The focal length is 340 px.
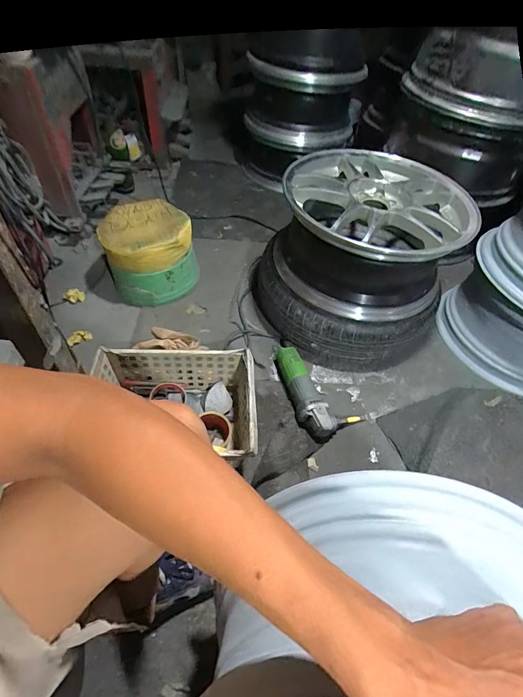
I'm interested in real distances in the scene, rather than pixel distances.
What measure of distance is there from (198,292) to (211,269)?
3.39 inches

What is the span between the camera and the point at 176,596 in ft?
1.753

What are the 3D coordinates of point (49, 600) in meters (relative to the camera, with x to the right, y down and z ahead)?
(-0.181, 0.215, 0.293)

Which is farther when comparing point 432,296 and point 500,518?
point 432,296

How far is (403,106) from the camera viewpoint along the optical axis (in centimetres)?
106.2

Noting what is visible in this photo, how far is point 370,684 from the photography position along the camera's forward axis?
164mm

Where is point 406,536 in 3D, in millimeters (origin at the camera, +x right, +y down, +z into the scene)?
(136, 177, 323)

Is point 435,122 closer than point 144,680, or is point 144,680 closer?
point 144,680

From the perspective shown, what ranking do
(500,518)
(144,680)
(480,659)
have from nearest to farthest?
(480,659) → (500,518) → (144,680)

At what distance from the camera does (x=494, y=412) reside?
0.871 m

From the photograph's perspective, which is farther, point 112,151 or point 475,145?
point 112,151

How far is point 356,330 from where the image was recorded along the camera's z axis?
836 mm

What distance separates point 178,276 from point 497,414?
0.931 m

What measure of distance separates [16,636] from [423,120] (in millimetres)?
1311

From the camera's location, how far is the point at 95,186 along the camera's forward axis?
4.198 ft

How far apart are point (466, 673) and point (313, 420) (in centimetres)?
59.2

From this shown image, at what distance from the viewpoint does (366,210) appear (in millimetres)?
787

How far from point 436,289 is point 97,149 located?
4.015ft

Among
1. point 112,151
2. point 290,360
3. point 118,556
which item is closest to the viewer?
point 118,556

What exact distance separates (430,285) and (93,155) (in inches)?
47.09

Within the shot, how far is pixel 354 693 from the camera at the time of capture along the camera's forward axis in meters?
0.165

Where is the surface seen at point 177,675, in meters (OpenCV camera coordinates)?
(-0.126, 0.492, 0.517)

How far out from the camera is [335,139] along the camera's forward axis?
141.4cm
